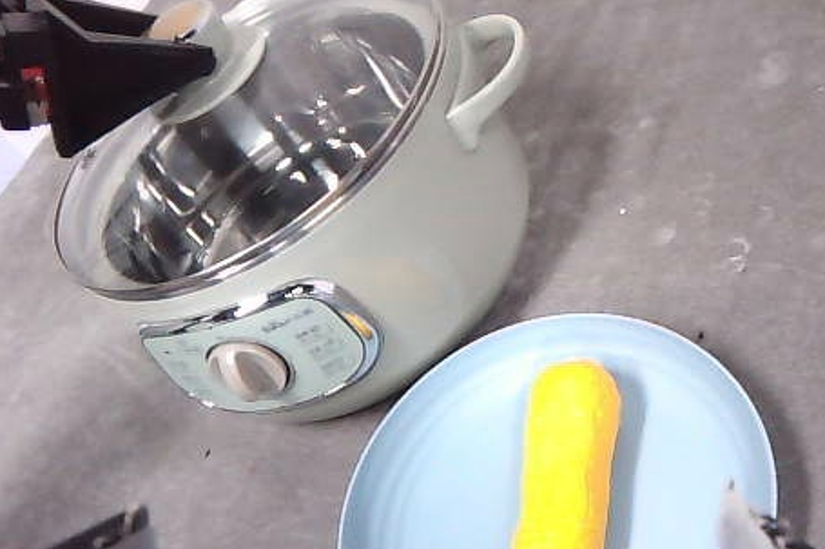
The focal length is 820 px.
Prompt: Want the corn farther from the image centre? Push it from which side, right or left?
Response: Left.

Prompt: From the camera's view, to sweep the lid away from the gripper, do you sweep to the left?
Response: Yes.

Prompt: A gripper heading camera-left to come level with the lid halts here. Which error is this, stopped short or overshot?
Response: Stopped short.

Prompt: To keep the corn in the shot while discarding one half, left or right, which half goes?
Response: Left.

